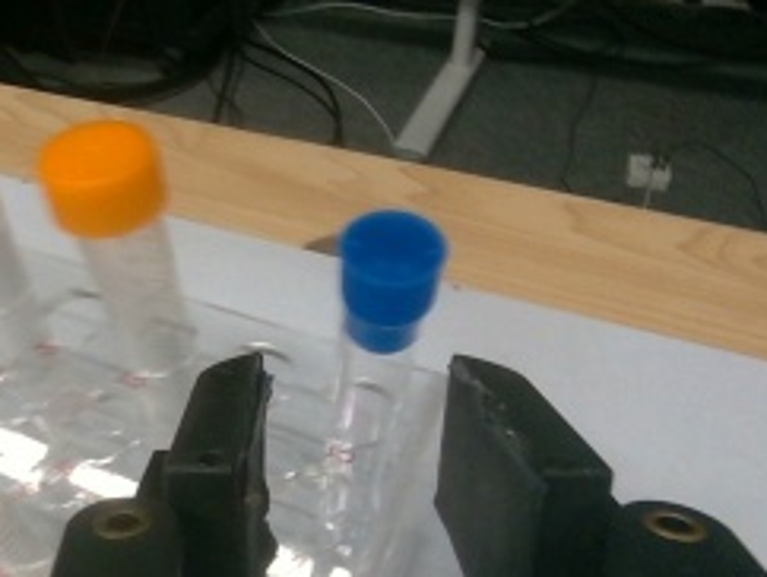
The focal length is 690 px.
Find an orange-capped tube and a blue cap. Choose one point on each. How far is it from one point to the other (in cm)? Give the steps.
Orange-capped tube: pixel (99, 166), depth ≈ 11.5 cm
Blue cap: pixel (394, 245), depth ≈ 10.5 cm
Difference in the image plane ≈ 5.0 cm
Depth difference = 11.5 − 10.5 = 1.0 cm
Straight-line distance = √(difference in the image plane² + depth difference²) = √(5.0² + 1.0²) = 5.1 cm
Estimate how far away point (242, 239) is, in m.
0.287
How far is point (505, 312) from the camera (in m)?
0.255
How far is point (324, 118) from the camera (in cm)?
146.4
